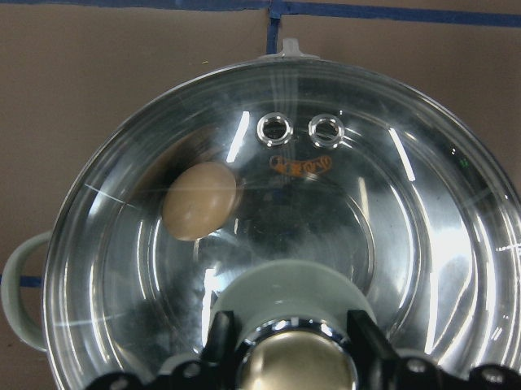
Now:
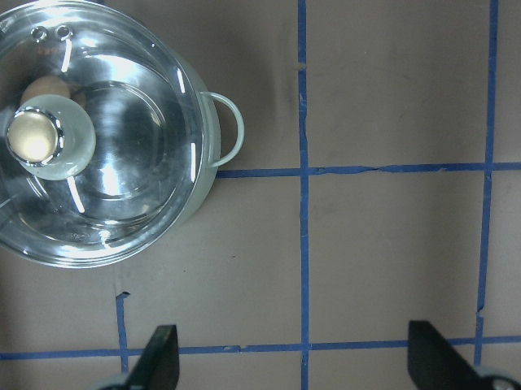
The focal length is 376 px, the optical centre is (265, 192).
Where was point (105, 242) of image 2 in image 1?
out of view
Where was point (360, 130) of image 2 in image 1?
out of view
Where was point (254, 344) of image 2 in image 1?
out of view
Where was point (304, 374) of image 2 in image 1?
out of view
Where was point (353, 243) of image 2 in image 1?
out of view
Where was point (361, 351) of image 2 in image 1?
out of view
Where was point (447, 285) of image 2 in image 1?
out of view
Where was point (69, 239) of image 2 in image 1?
out of view
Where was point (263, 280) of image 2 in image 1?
out of view
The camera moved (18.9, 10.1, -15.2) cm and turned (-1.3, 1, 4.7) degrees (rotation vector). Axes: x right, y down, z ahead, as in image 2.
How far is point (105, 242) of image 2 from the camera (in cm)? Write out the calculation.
Match in image 1: out of view, so can't triangulate
Depth ≈ 36.5 cm
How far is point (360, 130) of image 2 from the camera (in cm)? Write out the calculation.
Match in image 1: out of view, so can't triangulate
Depth ≈ 47.1 cm
